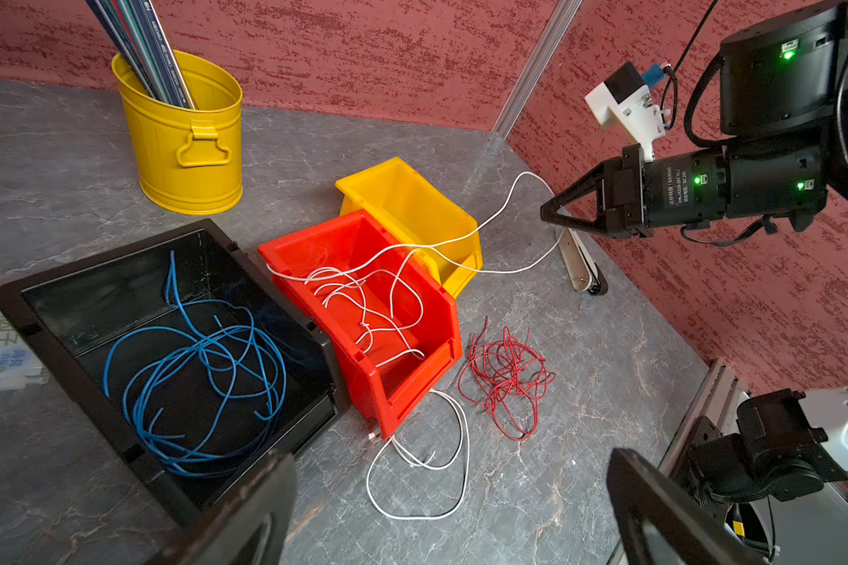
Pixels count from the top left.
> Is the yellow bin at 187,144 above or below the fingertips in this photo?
above
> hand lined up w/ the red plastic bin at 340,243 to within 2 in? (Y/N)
N
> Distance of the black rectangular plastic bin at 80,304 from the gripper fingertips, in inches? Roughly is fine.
around 11 in
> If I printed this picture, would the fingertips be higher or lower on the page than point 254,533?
higher
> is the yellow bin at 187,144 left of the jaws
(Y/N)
Y
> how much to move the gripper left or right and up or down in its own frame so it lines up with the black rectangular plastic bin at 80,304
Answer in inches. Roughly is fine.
left 10 in; down 1 in
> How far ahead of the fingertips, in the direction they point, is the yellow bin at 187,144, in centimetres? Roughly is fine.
around 25 cm
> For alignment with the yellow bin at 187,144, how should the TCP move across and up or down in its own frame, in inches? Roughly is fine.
left 9 in; up 2 in
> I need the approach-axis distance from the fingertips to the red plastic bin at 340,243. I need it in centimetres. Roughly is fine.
around 27 cm
